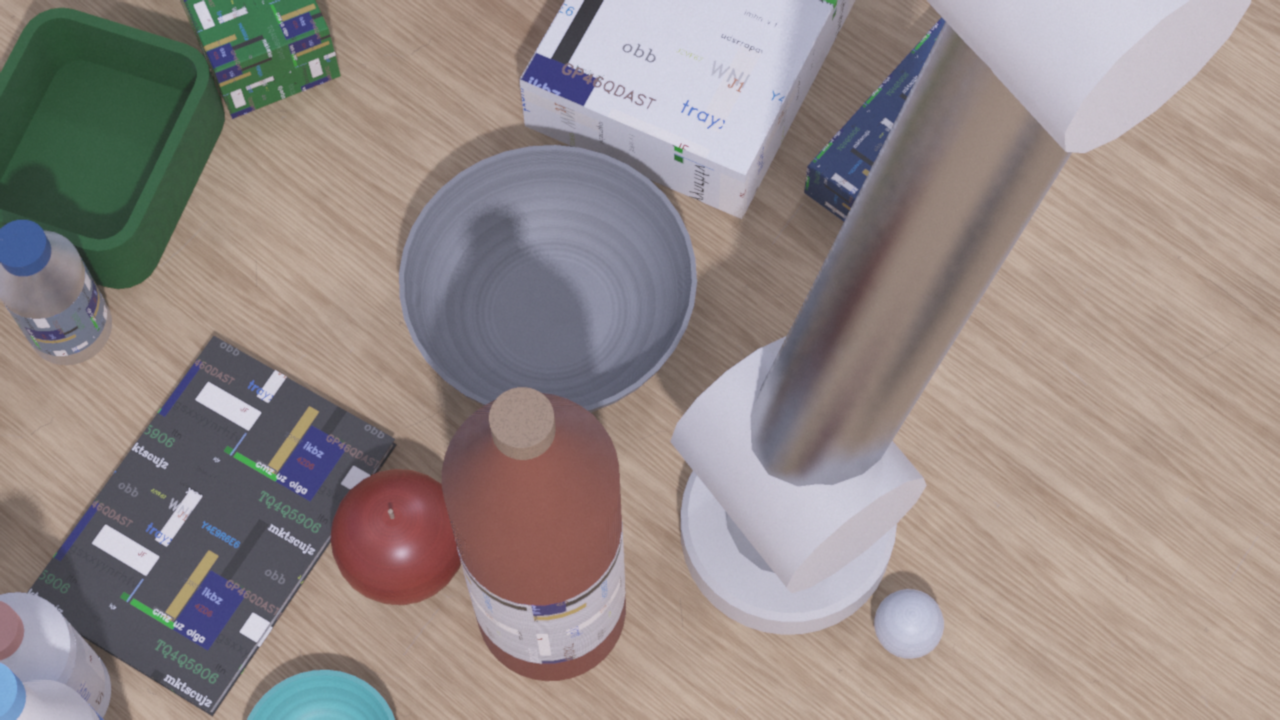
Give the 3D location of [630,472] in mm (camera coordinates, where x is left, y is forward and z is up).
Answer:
(6, 1355, -68)

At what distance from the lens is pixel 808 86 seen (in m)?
1.45

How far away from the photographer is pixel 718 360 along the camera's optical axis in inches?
54.42

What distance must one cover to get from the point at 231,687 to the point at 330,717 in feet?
0.20

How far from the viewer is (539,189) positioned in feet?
4.59

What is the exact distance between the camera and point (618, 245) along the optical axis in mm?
1399

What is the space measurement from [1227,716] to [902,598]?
201 millimetres

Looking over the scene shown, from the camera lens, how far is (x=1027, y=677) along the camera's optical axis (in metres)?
1.30

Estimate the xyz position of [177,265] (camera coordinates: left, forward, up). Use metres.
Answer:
(0.290, 1.410, 0.059)

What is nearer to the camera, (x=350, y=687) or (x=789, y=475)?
(x=789, y=475)

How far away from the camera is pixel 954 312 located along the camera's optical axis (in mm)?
1040

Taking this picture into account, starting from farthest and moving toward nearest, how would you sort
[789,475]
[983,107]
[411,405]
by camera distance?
[411,405]
[789,475]
[983,107]

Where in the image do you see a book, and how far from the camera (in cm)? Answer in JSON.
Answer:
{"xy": [211, 524], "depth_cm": 133.3}

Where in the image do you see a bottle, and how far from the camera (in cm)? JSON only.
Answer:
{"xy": [539, 532], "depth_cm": 108.0}

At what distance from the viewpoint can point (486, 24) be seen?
58.09 inches

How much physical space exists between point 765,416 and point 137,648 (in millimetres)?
407

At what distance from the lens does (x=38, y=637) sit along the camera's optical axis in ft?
3.93

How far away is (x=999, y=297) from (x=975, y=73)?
1.644ft

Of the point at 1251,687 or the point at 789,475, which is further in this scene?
the point at 1251,687
